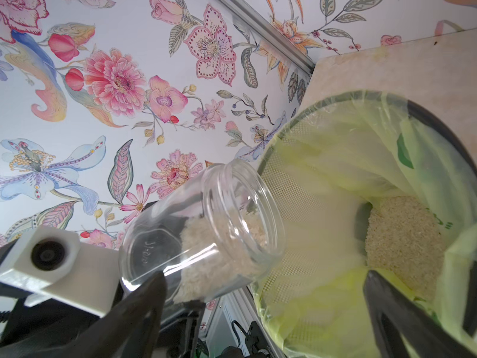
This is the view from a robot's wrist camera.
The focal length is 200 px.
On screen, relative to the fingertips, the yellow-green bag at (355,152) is higher.
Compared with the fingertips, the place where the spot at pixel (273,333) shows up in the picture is lower.
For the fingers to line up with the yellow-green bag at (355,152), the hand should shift 11.1cm right.
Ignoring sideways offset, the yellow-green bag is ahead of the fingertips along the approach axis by 17.1cm.
